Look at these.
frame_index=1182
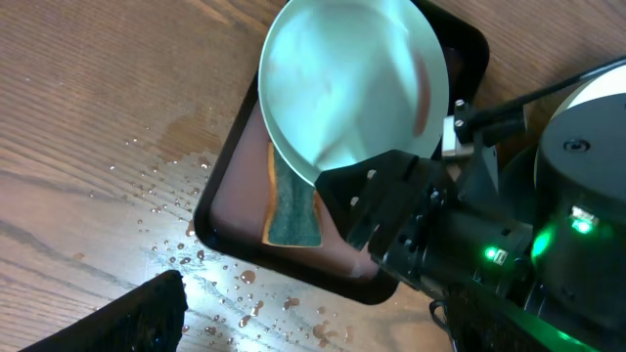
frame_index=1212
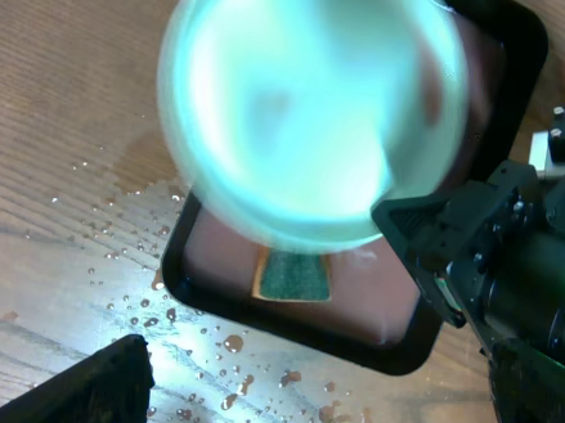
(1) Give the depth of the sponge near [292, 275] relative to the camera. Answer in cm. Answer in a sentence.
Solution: The depth is 29 cm.
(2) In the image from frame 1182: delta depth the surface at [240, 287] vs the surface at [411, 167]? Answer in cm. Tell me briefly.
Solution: About 11 cm.
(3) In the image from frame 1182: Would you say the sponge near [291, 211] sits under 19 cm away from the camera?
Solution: nope
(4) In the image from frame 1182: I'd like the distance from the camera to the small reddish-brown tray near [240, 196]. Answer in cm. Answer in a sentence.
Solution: Its depth is about 29 cm.
